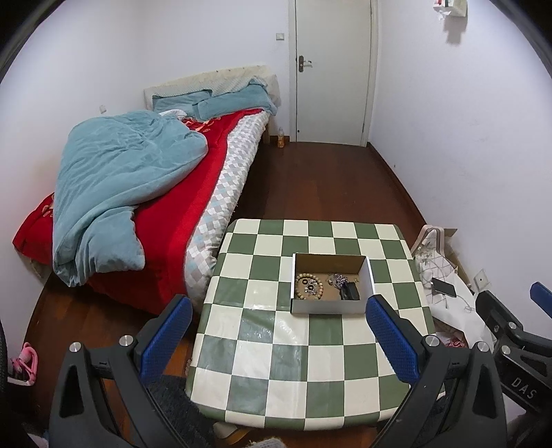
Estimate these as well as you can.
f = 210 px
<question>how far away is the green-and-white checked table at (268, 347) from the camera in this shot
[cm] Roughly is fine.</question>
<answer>40 cm</answer>
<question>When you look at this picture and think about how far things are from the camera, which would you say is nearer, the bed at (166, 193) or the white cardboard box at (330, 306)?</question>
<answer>the white cardboard box</answer>
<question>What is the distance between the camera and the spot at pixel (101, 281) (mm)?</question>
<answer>607 mm</answer>
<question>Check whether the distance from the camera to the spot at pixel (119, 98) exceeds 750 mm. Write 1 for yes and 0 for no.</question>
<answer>1</answer>
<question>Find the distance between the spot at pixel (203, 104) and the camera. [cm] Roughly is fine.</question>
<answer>172 cm</answer>
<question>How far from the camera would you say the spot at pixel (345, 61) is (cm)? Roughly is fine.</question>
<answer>159 cm</answer>
